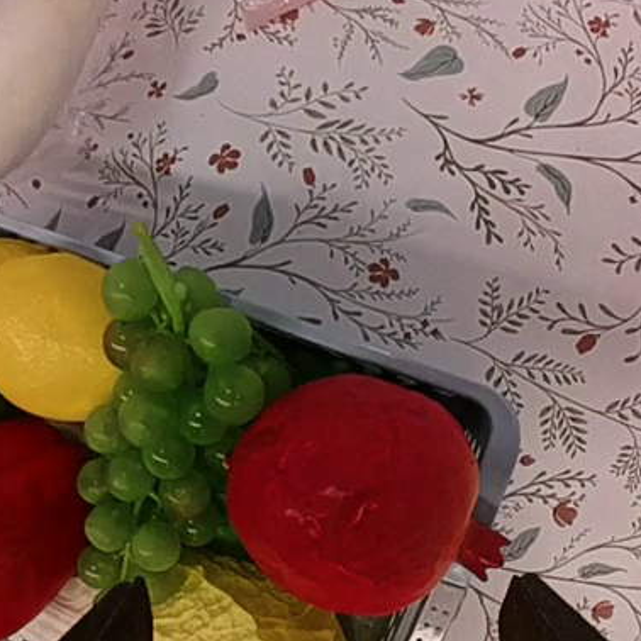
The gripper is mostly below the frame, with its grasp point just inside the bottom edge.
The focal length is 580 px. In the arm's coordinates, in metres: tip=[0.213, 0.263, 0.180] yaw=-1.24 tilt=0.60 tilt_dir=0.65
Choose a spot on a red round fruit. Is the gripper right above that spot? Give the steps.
Red round fruit: pixel (355, 473)
Spot straight below the gripper: (364, 542)
Gap right in the image ~ -0.002 m
Gap up in the image ~ 0.018 m
Image right, in the arm's axes = (cos(yaw), sin(yaw)) = (cos(-1.24), sin(-1.24)) = (0.325, -0.946)
Image up, in the arm's axes = (-sin(yaw), cos(yaw)) = (0.946, 0.325)
Move = gap right * image right + gap up * image up = -0.002 * (0.325, -0.946) + 0.018 * (0.946, 0.325) = (0.016, 0.008) m
Goal = tip + move = (0.213, 0.263) + (0.016, 0.008) = (0.229, 0.271) m
Length of the move = sqrt(0.016**2 + 0.008**2) = 0.018 m
Lined up (within 0.02 m)? 0.018 < 0.02, so yes
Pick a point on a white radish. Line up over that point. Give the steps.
White radish: pixel (27, 63)
Spot straight below the gripper: (364, 542)
Gap right in the image ~ -0.148 m
Gap up in the image ~ 0.184 m
Image right, in the arm's axes = (cos(yaw), sin(yaw)) = (cos(-1.24), sin(-1.24)) = (0.325, -0.946)
Image up, in the arm's axes = (-sin(yaw), cos(yaw)) = (0.946, 0.325)
Move = gap right * image right + gap up * image up = -0.148 * (0.325, -0.946) + 0.184 * (0.946, 0.325) = (0.126, 0.200) m
Goal = tip + move = (0.213, 0.263) + (0.126, 0.200) = (0.339, 0.463) m
Length of the move = sqrt(0.126**2 + 0.200**2) = 0.236 m
Lined up before moving (within 0.02 m)? 0.236 >= 0.02, so no
